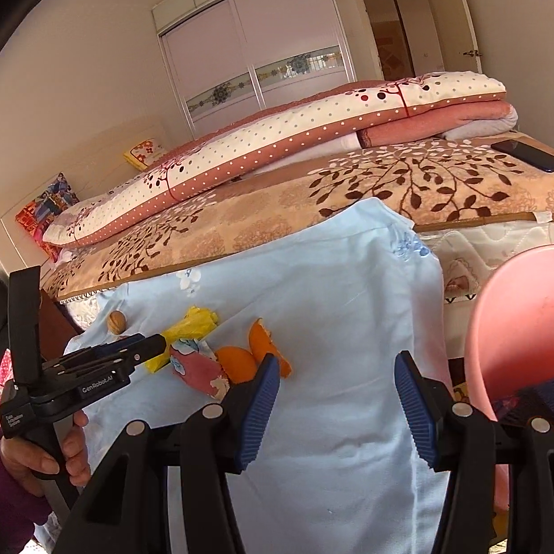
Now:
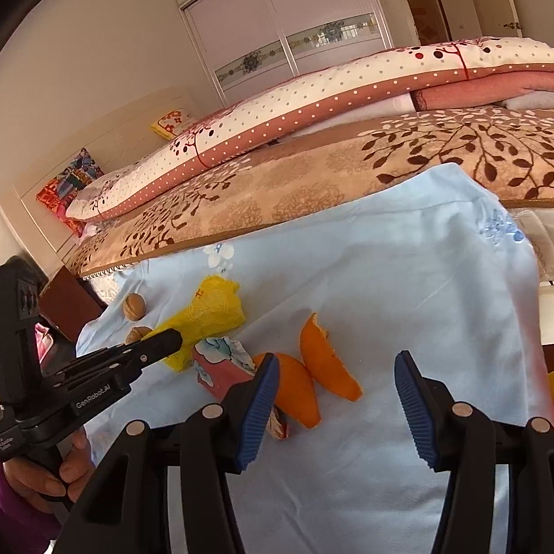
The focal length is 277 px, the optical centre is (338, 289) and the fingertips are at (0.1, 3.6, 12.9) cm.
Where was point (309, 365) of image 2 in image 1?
[256, 354]
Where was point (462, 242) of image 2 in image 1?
[375, 260]
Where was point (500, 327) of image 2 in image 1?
[396, 320]
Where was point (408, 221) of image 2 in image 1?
[338, 246]
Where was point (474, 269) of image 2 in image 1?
[381, 279]
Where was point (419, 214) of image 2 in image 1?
[346, 241]
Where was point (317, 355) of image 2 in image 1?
[262, 347]
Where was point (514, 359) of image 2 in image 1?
[404, 342]
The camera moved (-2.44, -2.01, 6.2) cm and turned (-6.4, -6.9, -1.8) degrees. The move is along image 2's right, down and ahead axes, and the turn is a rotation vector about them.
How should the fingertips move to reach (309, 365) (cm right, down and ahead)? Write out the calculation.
Match in image 1: (256, 354)
Lens distortion: small
Without the rotation = (256, 354) rotated by (6.4, 6.9, 1.8) degrees = (291, 319)
Disparity in y = 319 - 365 = -46 px
Pixels from centre = 319 - 289 = 30 px
Depth = (focal length * move down - pixels from centre * move ahead) / disparity = (277 * (-2.01) - 30 * 6.2) / (-46) = (-556.77 - 186) / (-46) = -742.77 / (-46) = 16.1 cm
Right of the camera ≈ -1.7 cm
Down from the camera ≈ 4.6 cm
Offset = (right, down, depth) - fingertips = (-1.7, 4.6, 16.1) - (0.1, 3.6, 12.9) = (-1.8, 1.0, 3.2) cm
Is that point where the fingertips would close? no
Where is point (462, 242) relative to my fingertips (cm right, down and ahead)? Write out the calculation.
Match in image 1: (375, 260)
Lens distortion: too large to triangulate
Depth by eye ≈ 19.6 cm
Right of the camera ≈ 9.5 cm
Down from the camera ≈ -3.6 cm
Offset = (right, down, depth) - fingertips = (9.5, -3.6, 19.6) - (0.1, 3.6, 12.9) = (9.4, -7.2, 6.7) cm
Is that point where the fingertips would close? no
